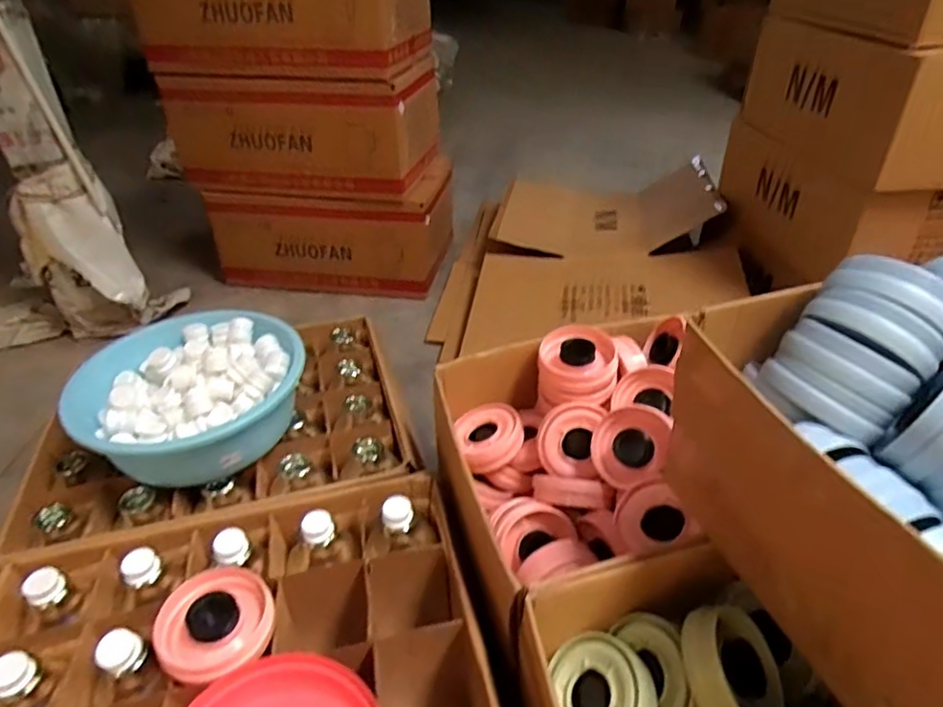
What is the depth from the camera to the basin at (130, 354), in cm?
102.3
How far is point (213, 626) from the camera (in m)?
0.717
